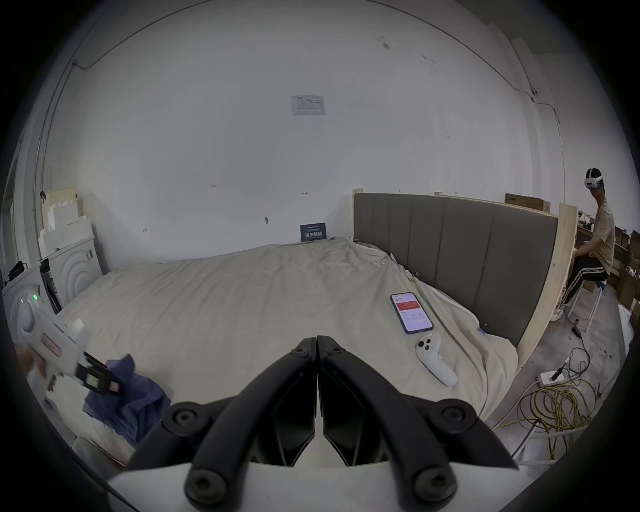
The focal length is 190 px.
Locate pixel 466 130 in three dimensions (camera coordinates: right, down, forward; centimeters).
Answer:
(152.1, -131.3, 128.0)

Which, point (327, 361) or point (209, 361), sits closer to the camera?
point (327, 361)

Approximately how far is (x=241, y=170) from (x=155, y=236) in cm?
81.7

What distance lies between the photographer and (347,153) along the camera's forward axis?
3.875ft

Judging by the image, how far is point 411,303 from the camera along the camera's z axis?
0.50 meters

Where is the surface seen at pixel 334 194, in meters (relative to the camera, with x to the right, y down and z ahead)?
(0.099, -0.428, 1.256)

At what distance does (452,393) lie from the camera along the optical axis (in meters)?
0.23

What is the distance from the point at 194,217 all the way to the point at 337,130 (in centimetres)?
114.9

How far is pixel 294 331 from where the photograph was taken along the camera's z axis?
455 mm

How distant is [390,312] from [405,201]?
412mm

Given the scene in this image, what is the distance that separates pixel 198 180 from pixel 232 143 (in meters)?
0.33

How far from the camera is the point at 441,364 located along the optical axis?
0.28 meters

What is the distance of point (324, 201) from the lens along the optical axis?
4.131 feet

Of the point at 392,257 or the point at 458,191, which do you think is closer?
the point at 392,257

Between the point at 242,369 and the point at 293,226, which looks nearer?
the point at 242,369

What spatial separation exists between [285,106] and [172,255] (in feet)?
4.33

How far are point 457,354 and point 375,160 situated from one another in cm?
130.8

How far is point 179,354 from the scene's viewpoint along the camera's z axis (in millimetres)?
353

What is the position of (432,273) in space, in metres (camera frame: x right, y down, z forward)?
(0.356, 0.054, 0.535)

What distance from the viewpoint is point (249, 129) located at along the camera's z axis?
1.00m

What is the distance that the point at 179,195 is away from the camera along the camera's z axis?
3.365ft

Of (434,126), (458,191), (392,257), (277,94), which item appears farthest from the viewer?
(458,191)

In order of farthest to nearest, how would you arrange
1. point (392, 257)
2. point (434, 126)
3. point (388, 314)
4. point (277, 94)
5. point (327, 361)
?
1. point (434, 126)
2. point (277, 94)
3. point (392, 257)
4. point (388, 314)
5. point (327, 361)
